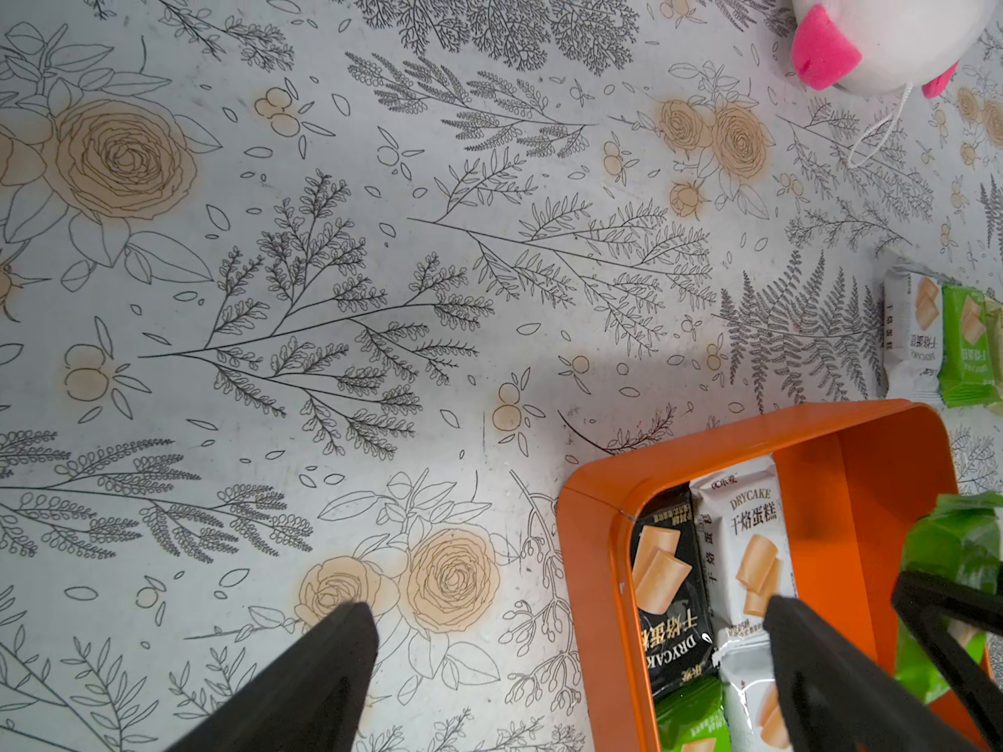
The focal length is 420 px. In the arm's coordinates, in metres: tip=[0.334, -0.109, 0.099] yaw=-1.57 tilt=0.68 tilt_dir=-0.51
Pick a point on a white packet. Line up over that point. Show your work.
White packet: at (740, 505)
Where the gripper would land: (483, 530)
Error right in the image ≈ 0.106 m
Error up in the image ≈ 0.008 m
Image right, in the arm's axes = (cos(yaw), sin(yaw)) = (cos(-1.57), sin(-1.57)) = (0.001, -1.000)
Image up, in the arm's axes = (-sin(yaw), cos(yaw)) = (1.000, 0.001)
Move = error right × image right + error up × image up = 0.106 × (0.001, -1.000) + 0.008 × (1.000, 0.001) = (0.008, -0.106) m
Goal = tip + move = (0.334, -0.109) + (0.008, -0.106) = (0.342, -0.215) m
Distance to move = √(0.008² + (-0.106)²) = 0.106 m
Lined up already (within 0.02 m)? 0.106 ≥ 0.02, so no
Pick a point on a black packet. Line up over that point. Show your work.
Black packet: at (677, 633)
Where the gripper would land: (483, 530)
Error right in the image ≈ 0.073 m
Error up in the image ≈ -0.037 m
Image right, in the arm's axes = (cos(yaw), sin(yaw)) = (cos(-1.57), sin(-1.57)) = (0.001, -1.000)
Image up, in the arm's axes = (-sin(yaw), cos(yaw)) = (1.000, 0.001)
Move = error right × image right + error up × image up = 0.073 × (0.001, -1.000) + (-0.037) × (1.000, 0.001) = (-0.037, -0.073) m
Goal = tip + move = (0.334, -0.109) + (-0.037, -0.073) = (0.297, -0.182) m
Distance to move = √((-0.037)² + (-0.073)²) = 0.082 m
Lined up already (within 0.02 m)? 0.082 ≥ 0.02, so no
